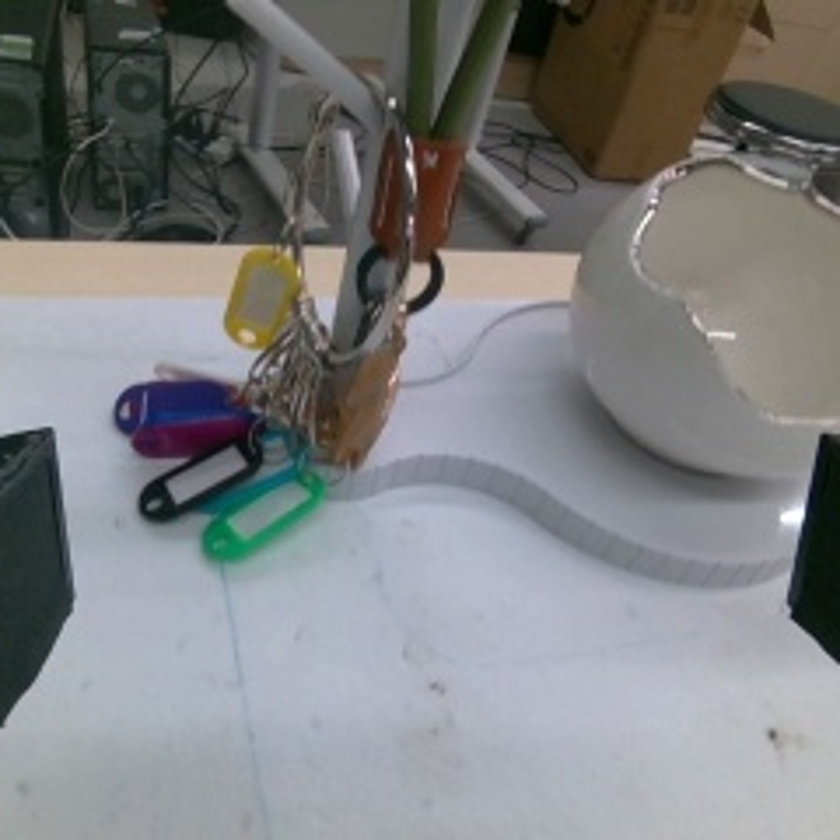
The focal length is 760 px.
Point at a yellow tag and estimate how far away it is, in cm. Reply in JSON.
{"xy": [260, 295], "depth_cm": 27.3}
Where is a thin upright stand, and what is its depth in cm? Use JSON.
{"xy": [351, 313], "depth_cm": 24.9}
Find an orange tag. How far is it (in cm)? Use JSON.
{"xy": [439, 187], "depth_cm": 21.2}
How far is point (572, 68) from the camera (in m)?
2.342
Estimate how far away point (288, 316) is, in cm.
27.1
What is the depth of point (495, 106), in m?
2.532
